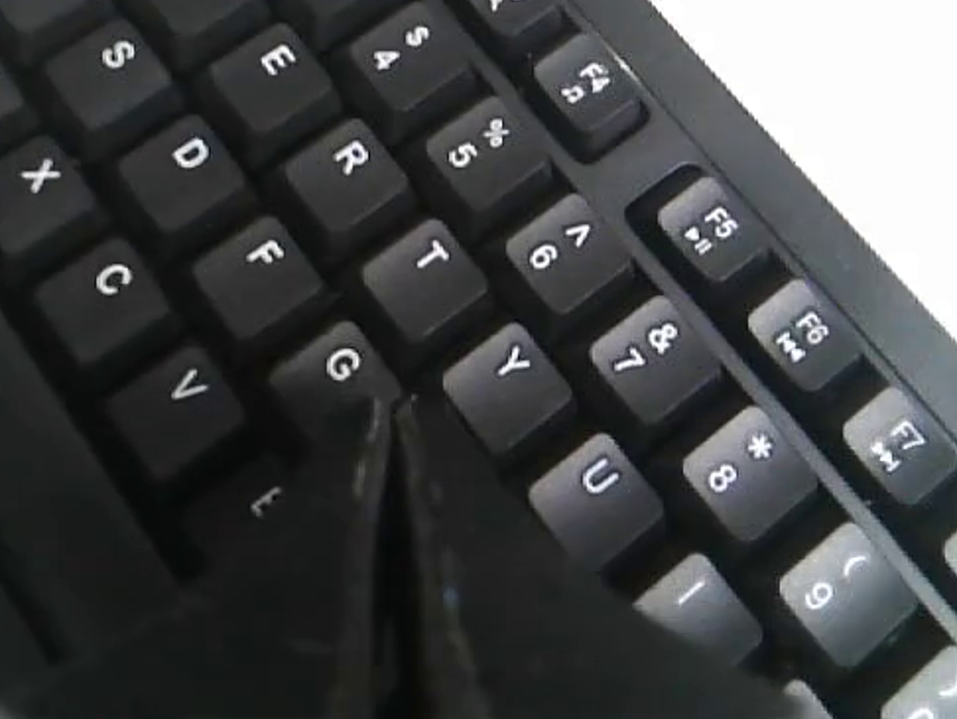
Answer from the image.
What forward distance along the gripper's pointing direction separates the fingertips from the keyboard at (x=176, y=130)?
[A] 3.9 centimeters [B] 1.0 centimeters [C] 2.0 centimeters [D] 7.6 centimeters
Answer: A
What lateral correction lines the TCP up with the keyboard at (x=176, y=130)?
[A] 3.1 centimeters right [B] 3.1 centimeters left
Answer: B
in gripper frame, up/down to the keyboard at (x=176, y=130)?
[A] 4.0 centimeters down [B] 4.0 centimeters up
Answer: B
